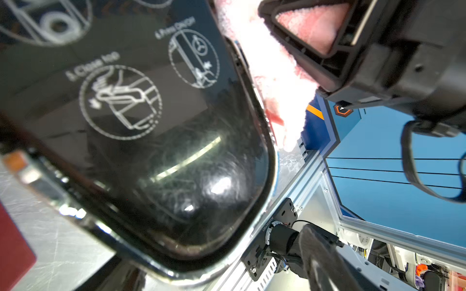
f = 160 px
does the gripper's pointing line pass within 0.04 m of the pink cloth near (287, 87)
No.
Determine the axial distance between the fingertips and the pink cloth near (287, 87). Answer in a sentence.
Depth-wise, along the approach, the pink cloth near (287, 87) lies in front of the fingers by 0.064 m.
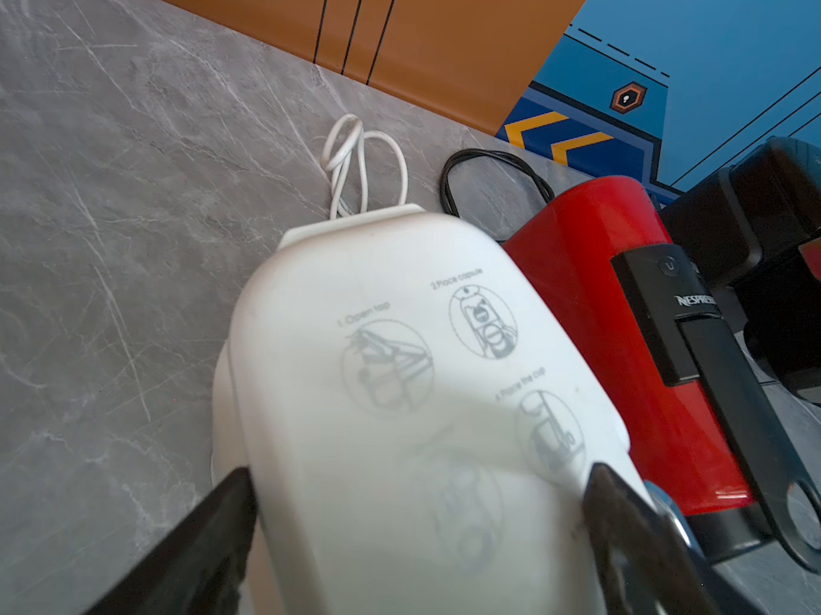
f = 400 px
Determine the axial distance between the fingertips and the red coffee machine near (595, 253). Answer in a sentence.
Depth-wise, along the approach, the red coffee machine lies in front of the fingers by 0.161 m.
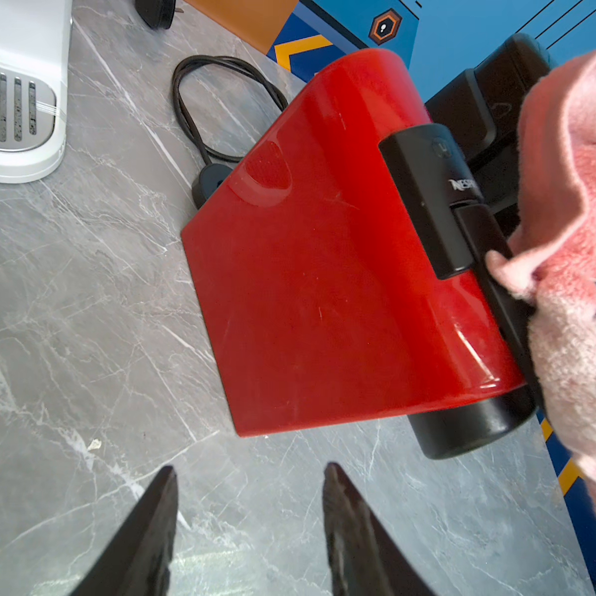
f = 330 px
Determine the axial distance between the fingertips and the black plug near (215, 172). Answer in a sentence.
Depth-wise, along the approach, the black plug near (215, 172) lies in front of the fingers by 0.290 m.
